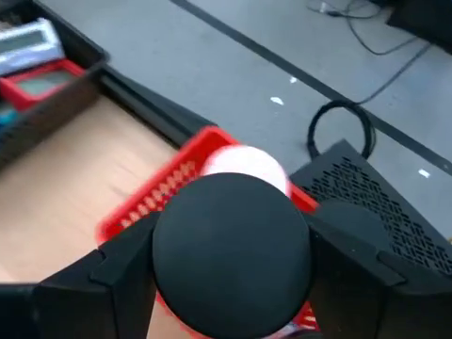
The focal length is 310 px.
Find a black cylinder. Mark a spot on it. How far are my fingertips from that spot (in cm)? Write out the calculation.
Where the fingertips would meet: at (225, 224), depth ~ 10.9 cm
Black cylinder: at (234, 239), depth ~ 8.2 cm
Forward = object depth - fingertip depth = 8.2 - 10.9 = -2.7 cm
Right of the fingertips ~ 0.0 cm
Down from the fingertips ~ 0.0 cm
Total distance = sqrt(forward**2 + right**2 + down**2) = sqrt((-2.7)**2 + 0.0**2 + 0.0**2) = 2.7 cm
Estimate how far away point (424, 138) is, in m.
1.452
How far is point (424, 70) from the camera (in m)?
1.685
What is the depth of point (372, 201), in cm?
61.4
